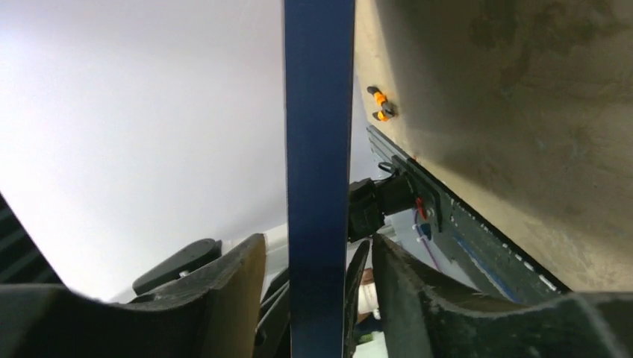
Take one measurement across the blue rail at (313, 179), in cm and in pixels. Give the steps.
Physical size ≈ 1.9 cm
Edges: (287, 179), (348, 179)
Apparent size = 348 − 287 = 61 px
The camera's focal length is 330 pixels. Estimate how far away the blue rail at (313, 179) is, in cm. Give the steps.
Distance from the camera = focal length × physical size ÷ apparent size = 330 × 1.9 ÷ 61 = 10.3 cm
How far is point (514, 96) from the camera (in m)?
0.235
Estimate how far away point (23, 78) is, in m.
0.684
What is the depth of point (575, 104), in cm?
18.5
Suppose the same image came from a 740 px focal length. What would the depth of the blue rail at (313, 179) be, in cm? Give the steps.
Distance from the camera = focal length × physical size ÷ apparent size = 740 × 1.9 ÷ 61 = 23.0 cm
